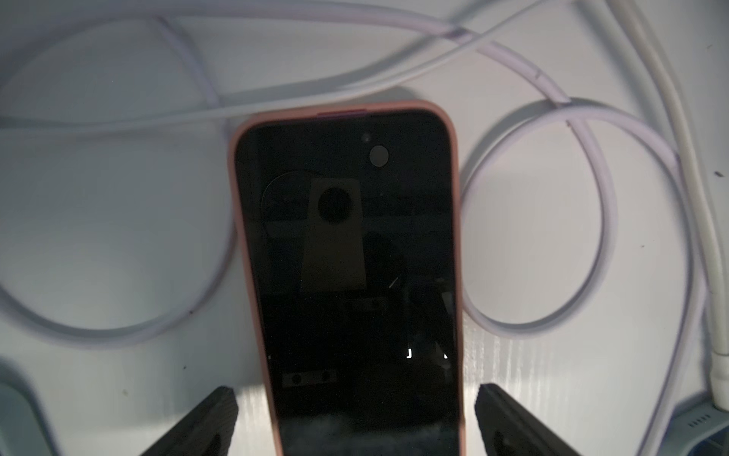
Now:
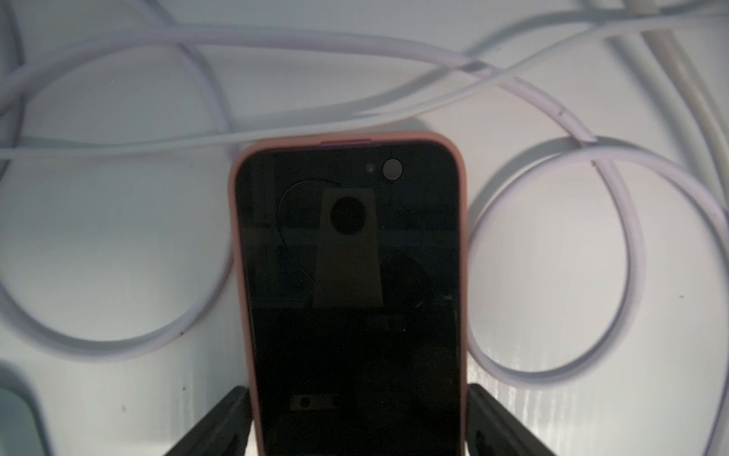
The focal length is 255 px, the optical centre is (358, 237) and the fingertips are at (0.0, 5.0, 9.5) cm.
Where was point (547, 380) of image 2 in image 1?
[530, 330]
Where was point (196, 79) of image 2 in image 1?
[181, 54]
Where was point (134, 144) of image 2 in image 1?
[122, 123]
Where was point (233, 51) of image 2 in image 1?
[216, 24]
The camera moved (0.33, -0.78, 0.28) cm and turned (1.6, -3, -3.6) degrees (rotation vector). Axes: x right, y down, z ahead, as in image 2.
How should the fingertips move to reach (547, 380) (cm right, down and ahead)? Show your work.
In image 1: (530, 330)
Lens distortion: small, but non-square pixels can throw off triangulation
Depth by eye ~ 9.7 cm
Right of the camera ~ 7.2 cm
Down from the camera ~ 5.1 cm
Offset = (right, down, depth) - fingertips = (7.2, 5.1, 9.7) - (0.0, 5.0, 9.5) = (7.2, 0.1, 0.2) cm
Between the fingers? no
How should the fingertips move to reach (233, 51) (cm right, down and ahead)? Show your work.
In image 1: (216, 24)
Lens distortion: small
Without the rotation = (216, 24) rotated by (-1.6, 3, 3.6) degrees = (249, 33)
Shift in y = 33 - 51 = -18 px
Pixels from centre = 33 - 237 = -204 px
Depth = (focal length * move down - pixels from centre * move ahead) / shift = (255 * (-0.78) - (-204) * 0.28) / (-18) = (-198.9 - (-57.12)) / (-18) = -141.78 / (-18) = 7.9 cm
Right of the camera ~ -3.9 cm
Down from the camera ~ -5.4 cm
Offset = (right, down, depth) - fingertips = (-3.9, -5.4, 7.9) - (0.0, 5.0, 9.5) = (-3.9, -10.4, -1.6) cm
Between the fingers? no
